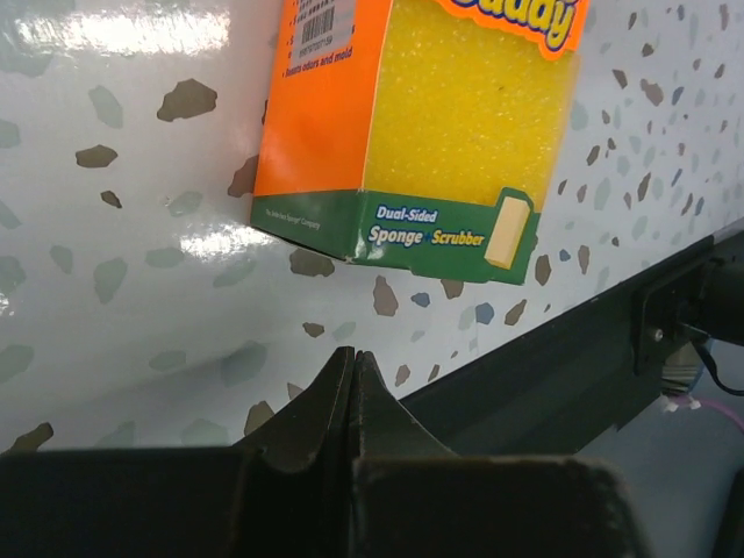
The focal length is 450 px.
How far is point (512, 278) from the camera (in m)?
0.140
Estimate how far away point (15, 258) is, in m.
0.124
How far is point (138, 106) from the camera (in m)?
0.132
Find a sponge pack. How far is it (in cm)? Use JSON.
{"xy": [416, 113], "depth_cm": 10.6}
